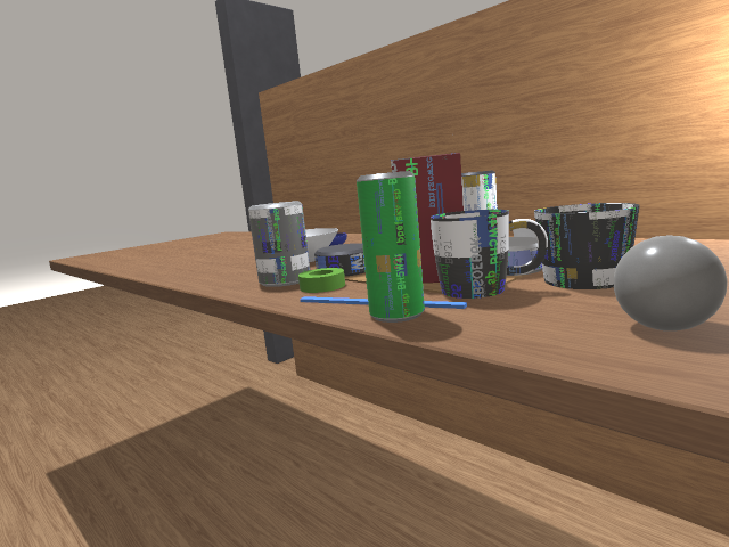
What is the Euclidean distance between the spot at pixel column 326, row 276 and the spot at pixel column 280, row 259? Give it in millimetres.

84 millimetres

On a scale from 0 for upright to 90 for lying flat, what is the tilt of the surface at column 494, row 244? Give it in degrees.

3 degrees

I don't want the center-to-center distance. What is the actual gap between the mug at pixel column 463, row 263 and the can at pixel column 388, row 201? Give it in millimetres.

37 millimetres

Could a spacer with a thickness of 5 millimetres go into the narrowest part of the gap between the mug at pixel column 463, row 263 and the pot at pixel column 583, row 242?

Yes

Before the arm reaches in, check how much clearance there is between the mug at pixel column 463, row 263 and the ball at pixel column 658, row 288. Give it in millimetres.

104 millimetres

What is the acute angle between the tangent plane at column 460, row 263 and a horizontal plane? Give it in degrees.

85 degrees

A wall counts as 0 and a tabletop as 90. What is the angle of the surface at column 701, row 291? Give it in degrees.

3 degrees

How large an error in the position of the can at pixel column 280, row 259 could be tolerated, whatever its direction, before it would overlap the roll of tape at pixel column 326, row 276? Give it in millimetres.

19 millimetres

